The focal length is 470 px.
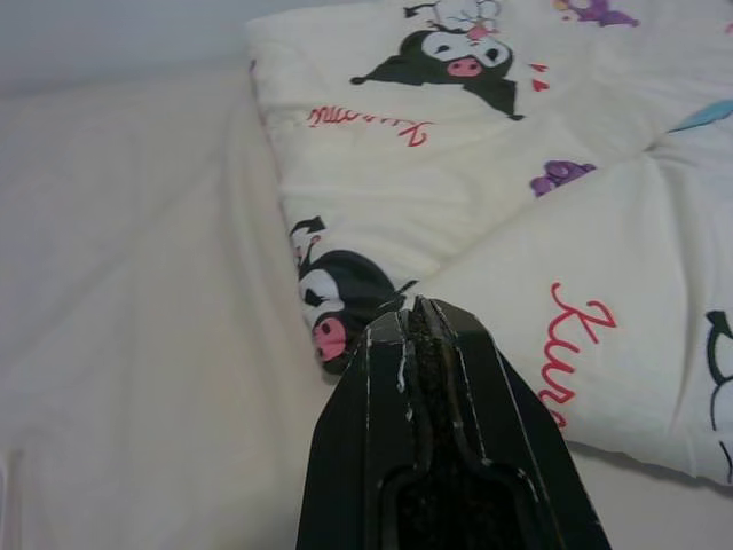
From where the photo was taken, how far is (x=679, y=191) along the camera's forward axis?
31.8 centimetres

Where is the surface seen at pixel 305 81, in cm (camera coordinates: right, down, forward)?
(-7.8, -22.2, 53.4)

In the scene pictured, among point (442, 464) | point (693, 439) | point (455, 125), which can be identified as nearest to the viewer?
point (442, 464)

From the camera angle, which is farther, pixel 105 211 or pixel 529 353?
pixel 105 211

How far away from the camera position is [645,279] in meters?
0.29

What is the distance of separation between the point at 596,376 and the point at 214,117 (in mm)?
530

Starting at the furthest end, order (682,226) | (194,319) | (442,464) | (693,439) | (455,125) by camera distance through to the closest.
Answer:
(455,125) → (194,319) → (682,226) → (693,439) → (442,464)

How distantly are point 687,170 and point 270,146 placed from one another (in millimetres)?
406

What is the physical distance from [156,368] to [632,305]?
354mm

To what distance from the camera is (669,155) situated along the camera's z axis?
342 mm

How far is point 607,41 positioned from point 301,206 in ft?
1.38

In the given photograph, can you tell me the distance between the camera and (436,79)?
0.52m

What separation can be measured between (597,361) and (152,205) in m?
0.45

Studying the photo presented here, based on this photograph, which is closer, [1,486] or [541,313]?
[541,313]

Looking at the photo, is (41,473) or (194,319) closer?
(41,473)

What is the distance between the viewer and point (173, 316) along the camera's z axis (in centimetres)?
41.4

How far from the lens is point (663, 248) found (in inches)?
11.66

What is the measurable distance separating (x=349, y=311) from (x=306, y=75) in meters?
0.33

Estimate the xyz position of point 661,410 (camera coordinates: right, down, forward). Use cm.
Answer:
(16.0, 7.5, 26.2)

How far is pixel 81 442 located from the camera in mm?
351

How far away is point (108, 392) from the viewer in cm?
37.4

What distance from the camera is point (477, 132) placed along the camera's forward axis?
0.46 metres

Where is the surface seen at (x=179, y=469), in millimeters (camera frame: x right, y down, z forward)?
(-140, 138, 335)
